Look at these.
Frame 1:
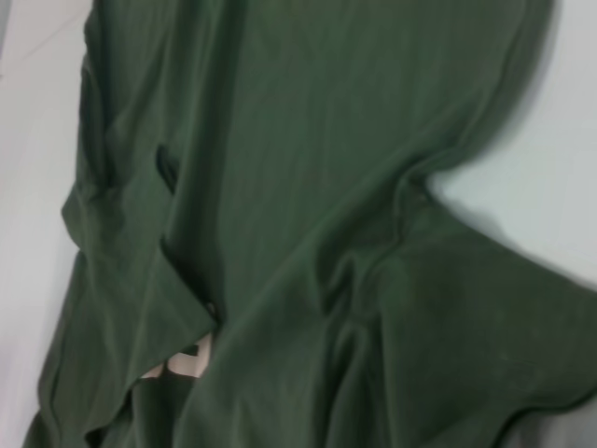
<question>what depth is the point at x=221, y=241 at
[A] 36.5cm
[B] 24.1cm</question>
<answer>[A]</answer>
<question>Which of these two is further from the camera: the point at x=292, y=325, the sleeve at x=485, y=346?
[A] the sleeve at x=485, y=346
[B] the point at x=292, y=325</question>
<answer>[B]</answer>
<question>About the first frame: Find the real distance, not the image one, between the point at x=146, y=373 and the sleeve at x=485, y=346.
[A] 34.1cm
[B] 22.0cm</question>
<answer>[B]</answer>
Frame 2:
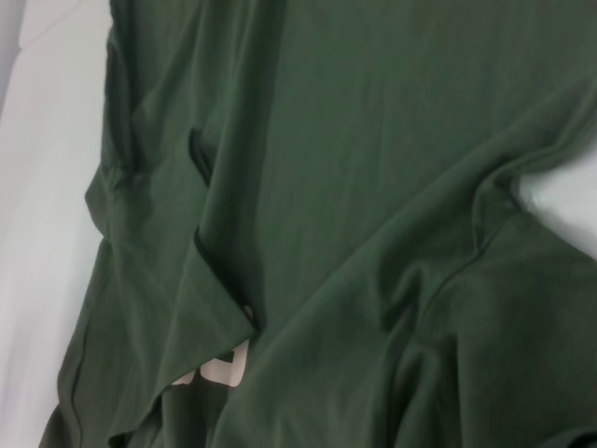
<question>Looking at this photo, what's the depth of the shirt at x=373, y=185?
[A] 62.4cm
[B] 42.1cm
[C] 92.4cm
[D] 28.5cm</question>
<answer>[D]</answer>
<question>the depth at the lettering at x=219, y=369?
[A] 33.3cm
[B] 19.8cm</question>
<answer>[A]</answer>
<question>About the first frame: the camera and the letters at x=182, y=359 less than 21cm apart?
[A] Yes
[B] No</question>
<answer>[B]</answer>
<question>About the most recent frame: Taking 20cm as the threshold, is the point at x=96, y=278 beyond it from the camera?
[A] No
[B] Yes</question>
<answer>[B]</answer>
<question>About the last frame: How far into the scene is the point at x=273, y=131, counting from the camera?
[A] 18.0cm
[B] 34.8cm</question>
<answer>[B]</answer>
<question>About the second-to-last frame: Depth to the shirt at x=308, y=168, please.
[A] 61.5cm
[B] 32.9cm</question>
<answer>[B]</answer>
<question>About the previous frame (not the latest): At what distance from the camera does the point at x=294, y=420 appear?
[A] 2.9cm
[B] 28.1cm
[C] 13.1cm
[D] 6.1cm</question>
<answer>[B]</answer>
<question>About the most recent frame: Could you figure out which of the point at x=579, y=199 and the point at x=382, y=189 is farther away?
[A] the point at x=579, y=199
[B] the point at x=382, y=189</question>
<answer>[B]</answer>
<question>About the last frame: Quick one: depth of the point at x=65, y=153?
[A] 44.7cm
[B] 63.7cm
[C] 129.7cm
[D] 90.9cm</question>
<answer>[B]</answer>
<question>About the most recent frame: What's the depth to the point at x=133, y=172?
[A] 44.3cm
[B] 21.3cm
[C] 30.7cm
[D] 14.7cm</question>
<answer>[A]</answer>
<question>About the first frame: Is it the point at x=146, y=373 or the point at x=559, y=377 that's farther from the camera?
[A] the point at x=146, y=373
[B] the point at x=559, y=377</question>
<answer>[A]</answer>
